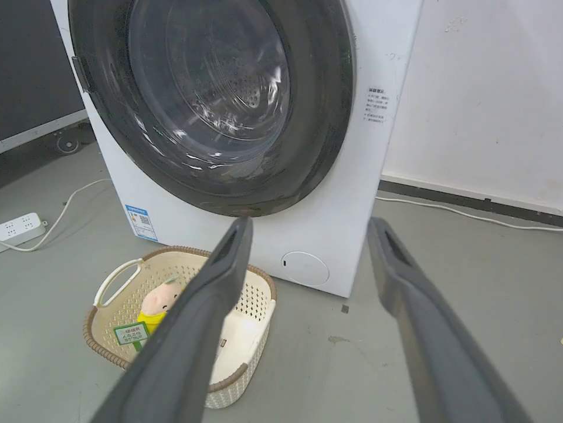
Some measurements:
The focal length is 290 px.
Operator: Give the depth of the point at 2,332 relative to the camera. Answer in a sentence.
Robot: From the lens, the point at 2,332 is about 0.637 m away.
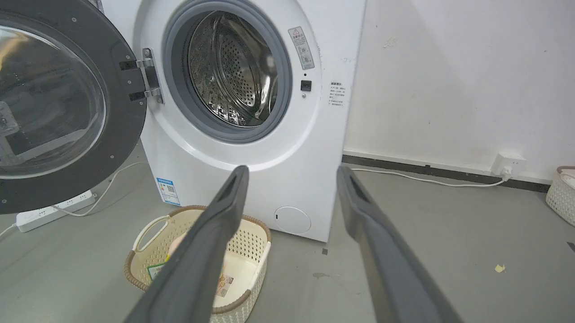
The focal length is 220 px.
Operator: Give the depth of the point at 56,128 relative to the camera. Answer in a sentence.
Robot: From the lens, the point at 56,128 is about 0.427 m away.
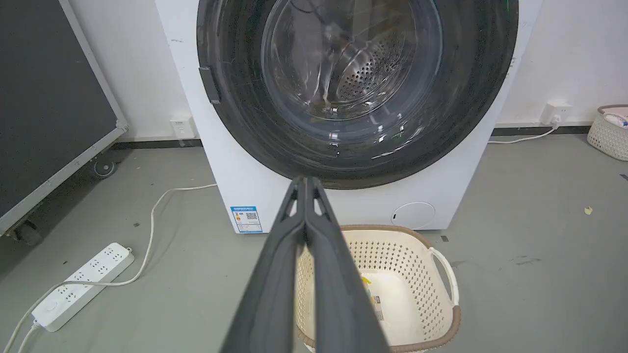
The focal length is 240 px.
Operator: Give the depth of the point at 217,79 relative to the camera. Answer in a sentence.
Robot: From the lens, the point at 217,79 is about 0.395 m away.
